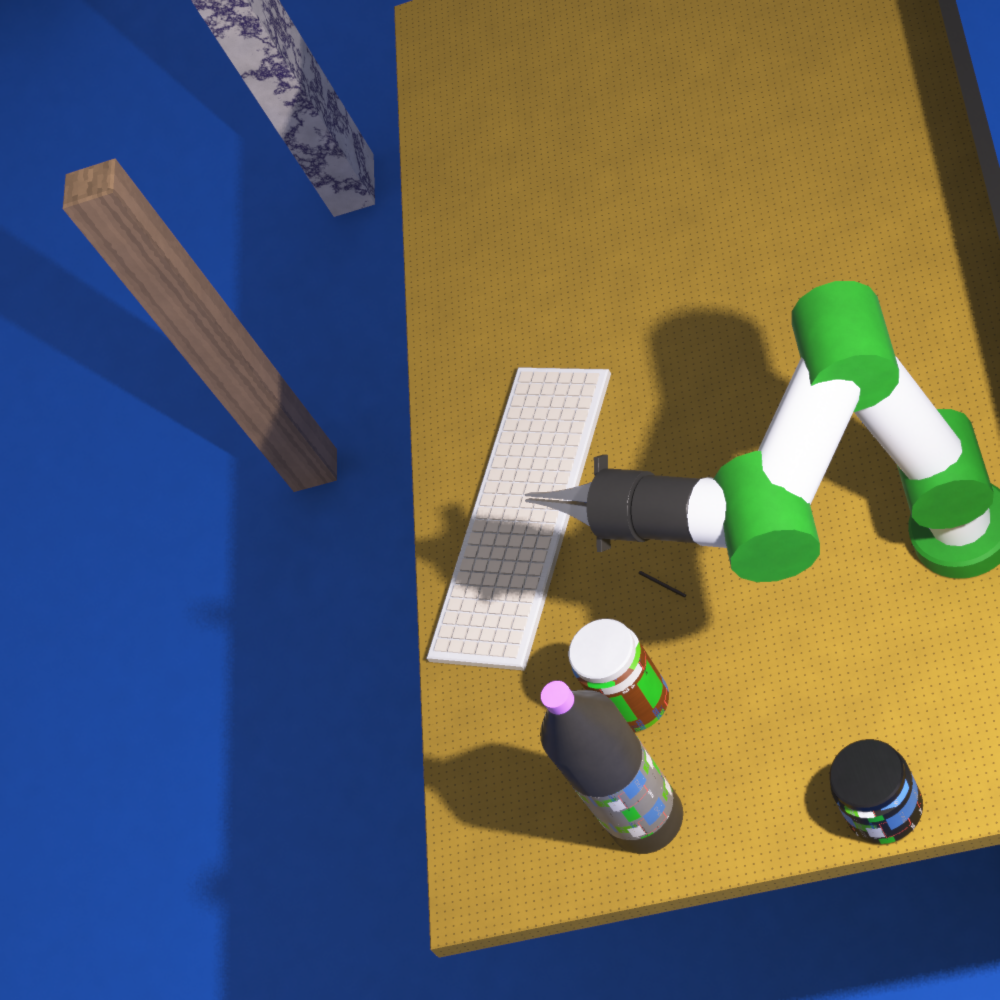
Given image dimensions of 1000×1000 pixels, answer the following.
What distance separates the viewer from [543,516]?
2630 mm

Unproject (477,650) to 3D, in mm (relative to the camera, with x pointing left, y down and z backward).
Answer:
(27, 183, -2556)

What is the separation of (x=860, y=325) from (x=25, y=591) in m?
2.268

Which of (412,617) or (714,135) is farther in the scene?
(412,617)

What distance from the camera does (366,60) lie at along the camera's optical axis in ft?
14.413

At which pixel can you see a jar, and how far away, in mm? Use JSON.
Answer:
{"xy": [619, 671], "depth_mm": 2330}

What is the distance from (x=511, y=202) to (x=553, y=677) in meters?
0.774

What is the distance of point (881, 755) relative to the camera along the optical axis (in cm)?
220.5

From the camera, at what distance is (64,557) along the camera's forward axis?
3.949 meters

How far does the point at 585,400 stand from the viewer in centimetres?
270.2

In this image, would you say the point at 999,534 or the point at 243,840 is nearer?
the point at 999,534

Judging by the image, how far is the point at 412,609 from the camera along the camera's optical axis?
3.594m

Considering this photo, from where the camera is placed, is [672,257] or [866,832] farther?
[672,257]

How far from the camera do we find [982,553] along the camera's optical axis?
92.84 inches

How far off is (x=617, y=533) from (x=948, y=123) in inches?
36.00

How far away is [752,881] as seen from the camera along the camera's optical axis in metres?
2.286

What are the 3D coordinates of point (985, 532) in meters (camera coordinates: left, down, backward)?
(-0.548, 0.037, -2.371)

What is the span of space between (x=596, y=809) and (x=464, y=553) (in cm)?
48.4
